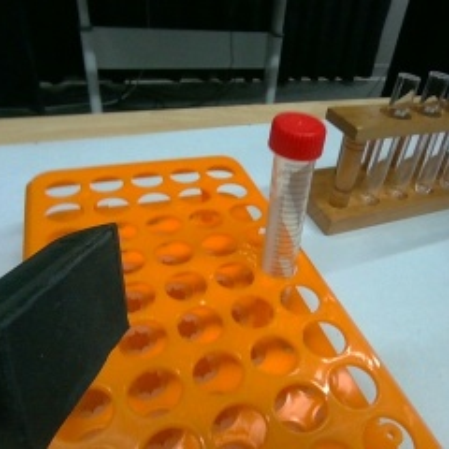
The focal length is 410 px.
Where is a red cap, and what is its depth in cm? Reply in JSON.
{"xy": [296, 139], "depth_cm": 15.0}
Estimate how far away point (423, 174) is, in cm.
34.1
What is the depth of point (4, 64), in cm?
141.4
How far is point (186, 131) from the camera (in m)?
0.40
